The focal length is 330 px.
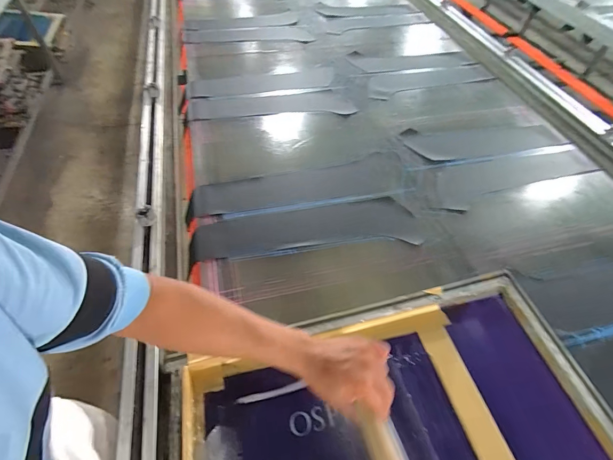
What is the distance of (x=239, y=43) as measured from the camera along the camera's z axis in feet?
4.302

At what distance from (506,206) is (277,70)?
89.5 centimetres

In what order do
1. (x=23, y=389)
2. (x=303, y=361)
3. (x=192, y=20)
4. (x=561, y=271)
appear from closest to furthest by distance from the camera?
(x=23, y=389)
(x=303, y=361)
(x=561, y=271)
(x=192, y=20)

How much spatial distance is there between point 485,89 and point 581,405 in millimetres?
1045

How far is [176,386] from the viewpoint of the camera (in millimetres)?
512

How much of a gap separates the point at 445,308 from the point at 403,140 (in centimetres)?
56.6

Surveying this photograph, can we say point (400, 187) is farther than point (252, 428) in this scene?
Yes

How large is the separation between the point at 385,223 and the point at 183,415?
54.3cm

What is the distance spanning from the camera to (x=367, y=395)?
0.390 m

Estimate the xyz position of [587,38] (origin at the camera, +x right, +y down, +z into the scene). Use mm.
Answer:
(1540, -1051, 1788)

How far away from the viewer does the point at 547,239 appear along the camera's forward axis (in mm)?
750

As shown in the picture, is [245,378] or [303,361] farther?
[245,378]

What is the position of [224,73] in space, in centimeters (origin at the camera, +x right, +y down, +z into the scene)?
(-29.6, -56.3, 117.7)

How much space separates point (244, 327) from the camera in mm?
391

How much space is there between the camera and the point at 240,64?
122.5 centimetres

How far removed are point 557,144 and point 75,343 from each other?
4.037 ft

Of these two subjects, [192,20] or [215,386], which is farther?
[192,20]

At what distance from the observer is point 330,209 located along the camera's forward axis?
0.775 m

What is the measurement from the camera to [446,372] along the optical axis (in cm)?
51.0

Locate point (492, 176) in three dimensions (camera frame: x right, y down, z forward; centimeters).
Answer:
(49.7, -14.2, 87.2)

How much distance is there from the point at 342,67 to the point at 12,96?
1957 mm

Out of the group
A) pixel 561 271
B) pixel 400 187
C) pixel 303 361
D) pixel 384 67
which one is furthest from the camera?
pixel 384 67

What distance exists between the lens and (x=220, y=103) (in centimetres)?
102.9
